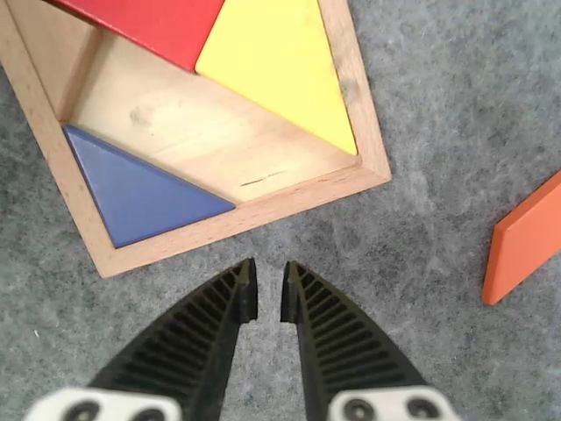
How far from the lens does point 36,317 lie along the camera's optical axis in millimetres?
163

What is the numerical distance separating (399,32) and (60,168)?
0.139 metres

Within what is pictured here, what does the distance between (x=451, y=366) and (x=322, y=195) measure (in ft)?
0.351

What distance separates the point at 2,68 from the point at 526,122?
8.17 inches

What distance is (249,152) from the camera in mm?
157

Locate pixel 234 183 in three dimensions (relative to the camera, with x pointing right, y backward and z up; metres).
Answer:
(-0.022, -0.159, 0.011)

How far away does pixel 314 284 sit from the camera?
0.118 metres

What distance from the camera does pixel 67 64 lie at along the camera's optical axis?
0.449 ft

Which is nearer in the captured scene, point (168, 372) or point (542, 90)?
point (168, 372)

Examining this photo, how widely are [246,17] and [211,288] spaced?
0.095 meters

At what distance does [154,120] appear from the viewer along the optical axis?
0.497ft

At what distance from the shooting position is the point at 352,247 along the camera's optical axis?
0.172 meters

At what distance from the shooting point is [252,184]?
15.9 cm

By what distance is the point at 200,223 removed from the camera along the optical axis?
0.155 metres

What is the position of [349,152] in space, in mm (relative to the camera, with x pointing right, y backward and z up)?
(24, -156, 23)

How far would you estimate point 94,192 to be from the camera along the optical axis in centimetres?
14.7

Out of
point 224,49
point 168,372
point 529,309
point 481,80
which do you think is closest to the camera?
point 168,372

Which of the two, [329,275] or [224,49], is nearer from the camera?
[224,49]

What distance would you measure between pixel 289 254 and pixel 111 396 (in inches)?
4.08

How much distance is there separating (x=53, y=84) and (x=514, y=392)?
24.1 centimetres

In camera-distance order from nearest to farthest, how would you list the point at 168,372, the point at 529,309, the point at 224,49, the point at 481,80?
the point at 168,372
the point at 224,49
the point at 481,80
the point at 529,309

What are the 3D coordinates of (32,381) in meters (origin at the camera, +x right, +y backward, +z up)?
(-0.109, -0.168, -0.073)
